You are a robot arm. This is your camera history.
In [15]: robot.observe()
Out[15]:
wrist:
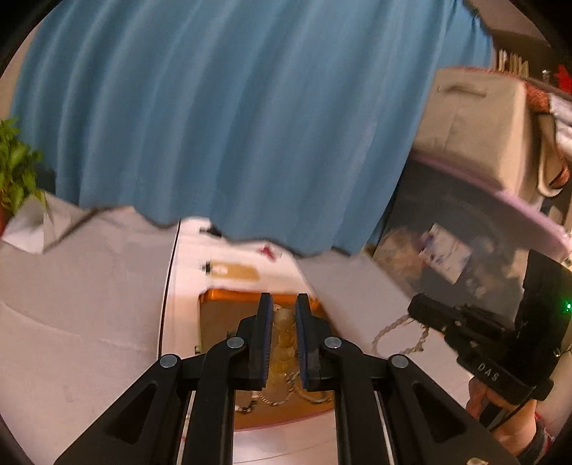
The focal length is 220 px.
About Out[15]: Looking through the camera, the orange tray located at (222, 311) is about 36.9 centimeters away.
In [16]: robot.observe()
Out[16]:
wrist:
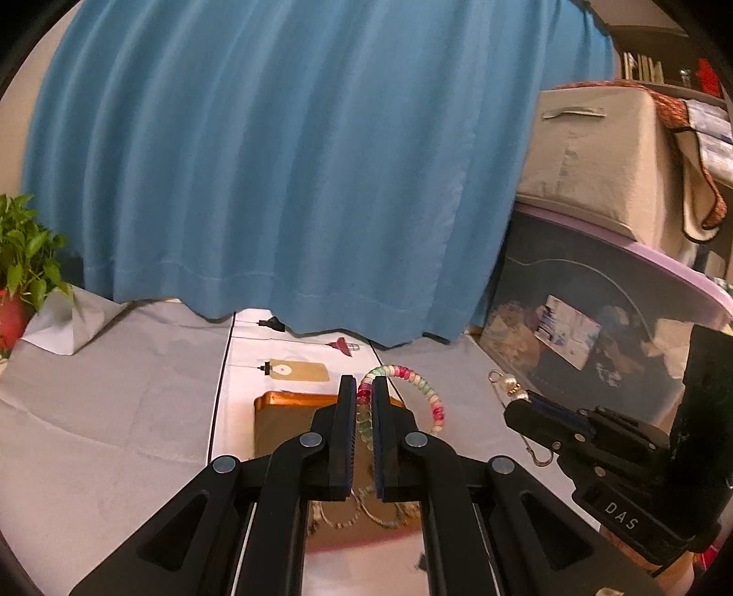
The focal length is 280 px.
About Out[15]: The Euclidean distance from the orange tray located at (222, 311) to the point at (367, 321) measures 32.9 centimeters.
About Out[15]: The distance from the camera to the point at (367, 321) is 46.9 centimeters.
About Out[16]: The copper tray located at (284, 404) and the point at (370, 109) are 54.7 centimeters apart.
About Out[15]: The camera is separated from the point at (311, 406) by 24.9 centimeters.
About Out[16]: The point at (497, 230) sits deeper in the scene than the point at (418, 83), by 18.3 centimeters.
